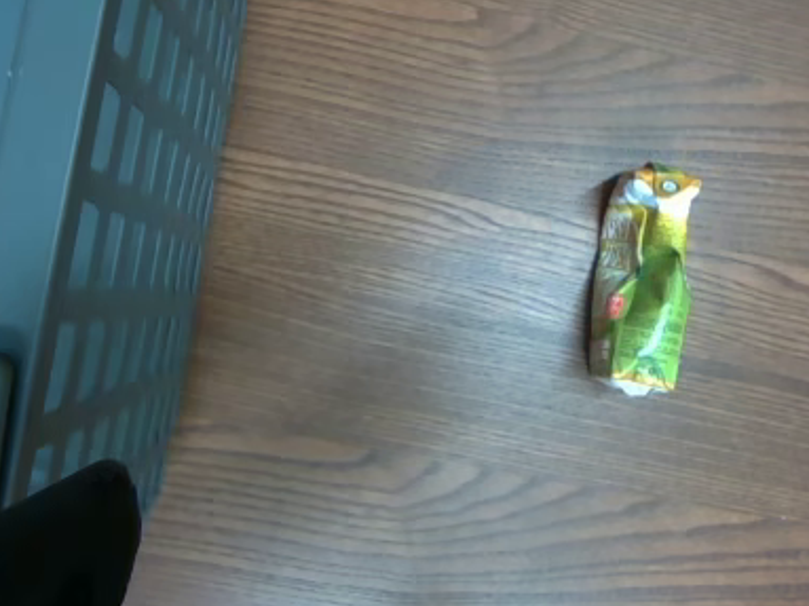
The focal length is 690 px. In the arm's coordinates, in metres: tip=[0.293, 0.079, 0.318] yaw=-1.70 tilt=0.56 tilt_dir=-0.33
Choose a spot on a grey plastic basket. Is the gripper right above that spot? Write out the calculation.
Grey plastic basket: at (15, 131)
Going straight down, the gripper lands at: (417, 362)
Gap right in the image ~ -0.111 m
Gap up in the image ~ 0.072 m
Image right, in the arm's axes = (cos(yaw), sin(yaw)) = (cos(-1.70), sin(-1.70)) = (-0.129, -0.992)
Image up, in the arm's axes = (-sin(yaw), cos(yaw)) = (0.992, -0.129)
Move = gap right * image right + gap up * image up = -0.111 * (-0.129, -0.992) + 0.072 * (0.992, -0.129) = (0.086, 0.101) m
Target = tip + move = (0.293, 0.079) + (0.086, 0.101) = (0.379, 0.180) m
Distance to move = sqrt(0.086**2 + 0.101**2) = 0.133 m
Lined up (within 0.02 m)? 0.133 >= 0.02, so no
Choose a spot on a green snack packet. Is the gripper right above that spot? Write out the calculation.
Green snack packet: at (641, 294)
Going straight down, the gripper lands at: (417, 362)
Gap right in the image ~ 0.125 m
Gap up in the image ~ 0.042 m
Image right, in the arm's axes = (cos(yaw), sin(yaw)) = (cos(-1.70), sin(-1.70)) = (-0.129, -0.992)
Image up, in the arm's axes = (-sin(yaw), cos(yaw)) = (0.992, -0.129)
Move = gap right * image right + gap up * image up = 0.125 * (-0.129, -0.992) + 0.042 * (0.992, -0.129) = (0.026, -0.129) m
Target = tip + move = (0.293, 0.079) + (0.026, -0.129) = (0.319, -0.050) m
Distance to move = sqrt(0.026**2 + (-0.129)**2) = 0.132 m
Lined up (within 0.02 m)? 0.132 >= 0.02, so no
